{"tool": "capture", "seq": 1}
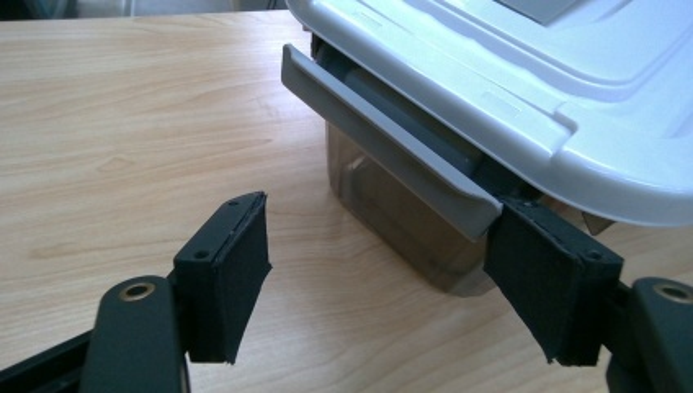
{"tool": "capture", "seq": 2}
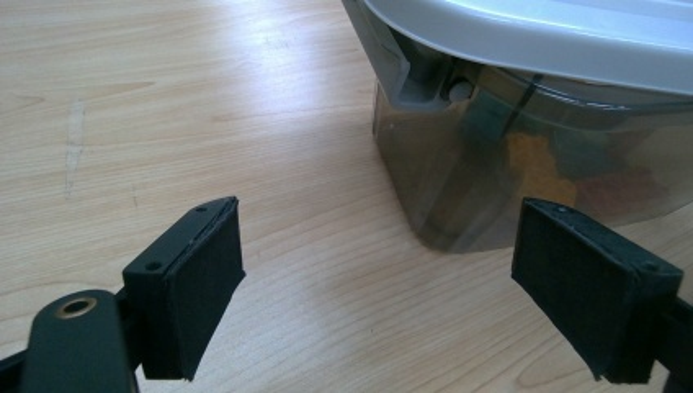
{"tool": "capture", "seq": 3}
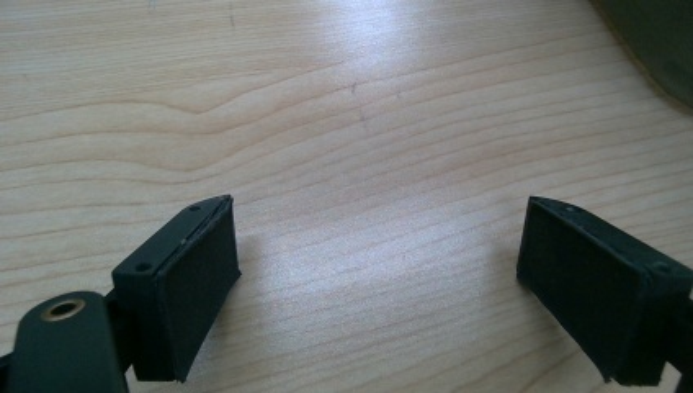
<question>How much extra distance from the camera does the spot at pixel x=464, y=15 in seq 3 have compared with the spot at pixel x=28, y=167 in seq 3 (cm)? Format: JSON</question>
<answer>{"result_cm": 3.8}</answer>
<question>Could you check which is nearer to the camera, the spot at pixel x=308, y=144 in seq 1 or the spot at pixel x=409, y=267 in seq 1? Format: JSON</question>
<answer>{"result": "spot at pixel x=409, y=267 in seq 1"}</answer>
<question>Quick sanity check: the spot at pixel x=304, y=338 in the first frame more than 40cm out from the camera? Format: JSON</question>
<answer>{"result": false}</answer>
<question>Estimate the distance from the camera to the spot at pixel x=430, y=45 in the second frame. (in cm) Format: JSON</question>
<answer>{"result_cm": 9.6}</answer>
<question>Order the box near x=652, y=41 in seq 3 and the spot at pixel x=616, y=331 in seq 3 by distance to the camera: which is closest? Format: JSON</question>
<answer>{"result": "spot at pixel x=616, y=331 in seq 3"}</answer>
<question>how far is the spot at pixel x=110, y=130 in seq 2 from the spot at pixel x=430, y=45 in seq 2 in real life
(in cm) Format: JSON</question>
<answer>{"result_cm": 23.1}</answer>
